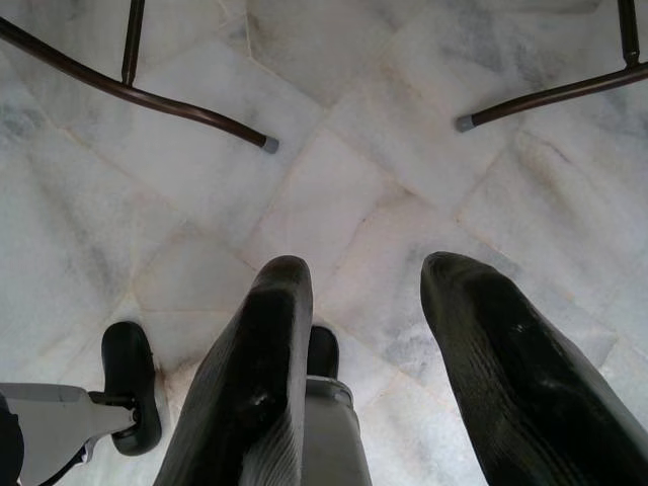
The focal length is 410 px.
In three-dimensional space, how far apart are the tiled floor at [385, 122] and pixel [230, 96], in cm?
27.4 centimetres

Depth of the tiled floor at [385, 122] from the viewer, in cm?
70.8 centimetres

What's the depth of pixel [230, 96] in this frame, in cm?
71.7 centimetres

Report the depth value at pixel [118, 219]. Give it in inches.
26.7 inches

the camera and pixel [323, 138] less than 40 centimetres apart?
no

